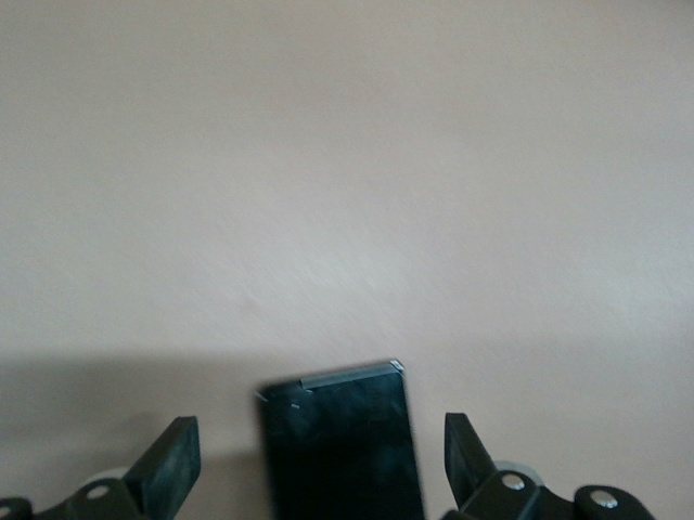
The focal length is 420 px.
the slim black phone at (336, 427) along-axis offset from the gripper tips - 4 cm
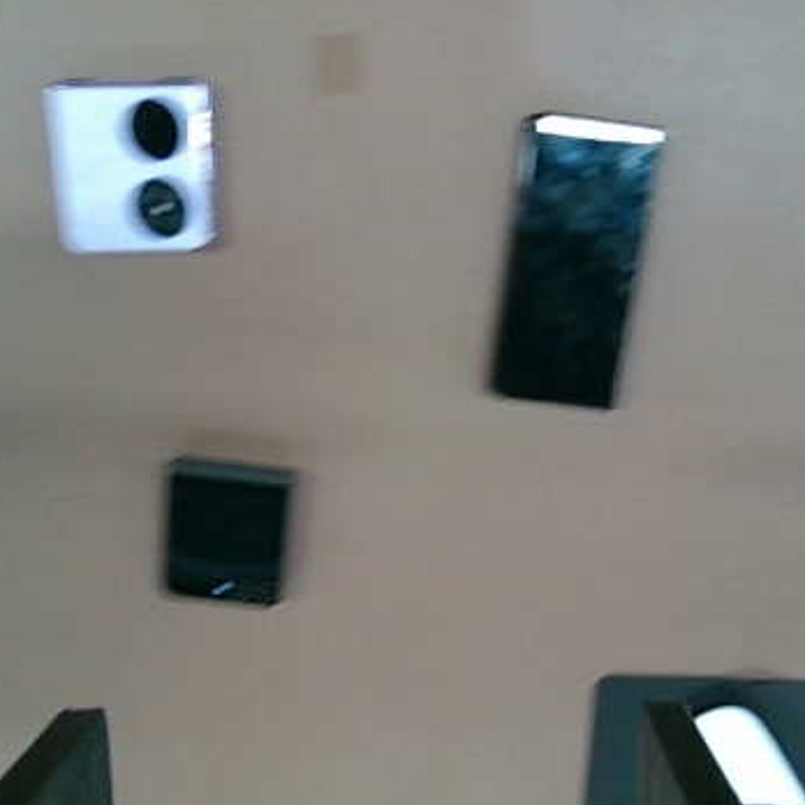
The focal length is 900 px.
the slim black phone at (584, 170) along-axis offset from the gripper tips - 33 cm
